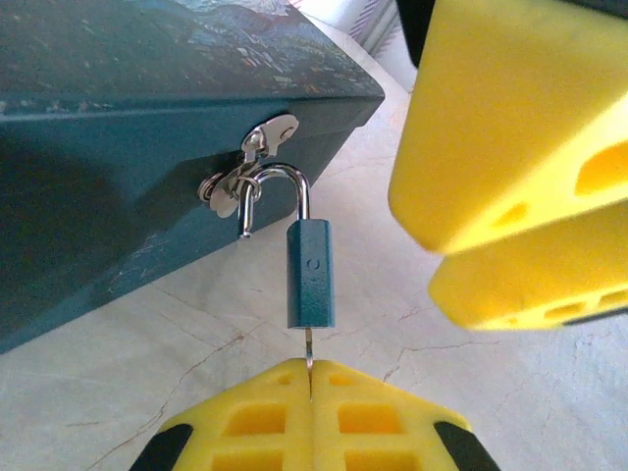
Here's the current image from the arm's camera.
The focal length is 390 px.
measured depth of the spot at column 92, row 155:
6.3 cm.
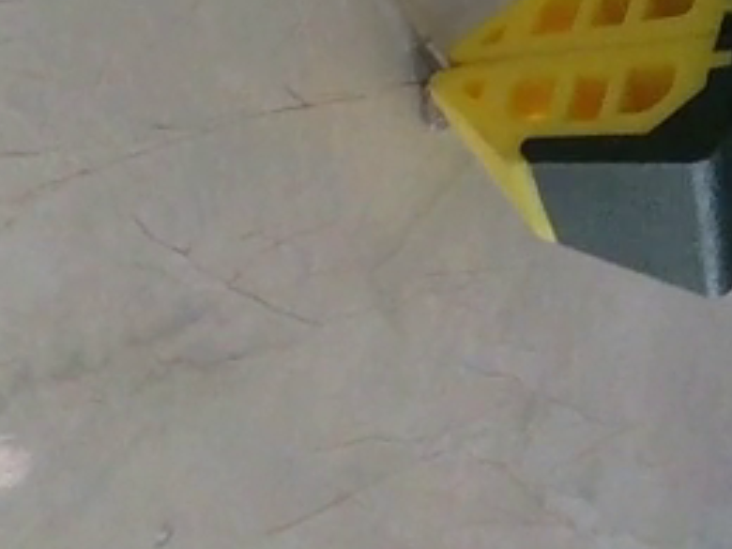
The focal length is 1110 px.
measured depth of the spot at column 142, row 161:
19.9 cm.
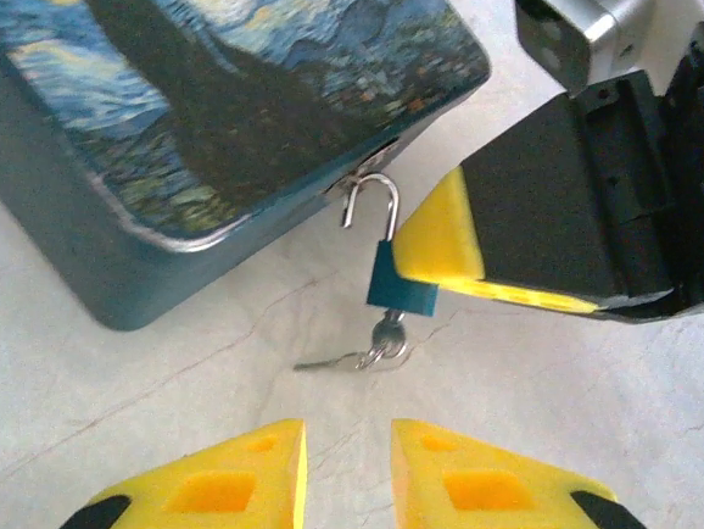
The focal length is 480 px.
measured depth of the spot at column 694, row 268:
11.4 cm.
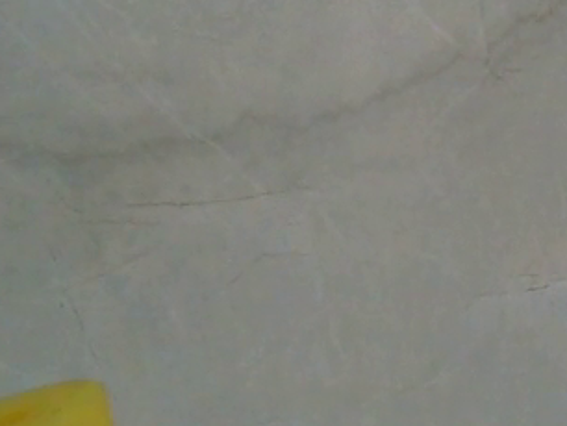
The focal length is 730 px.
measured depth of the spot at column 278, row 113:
16.5 cm.
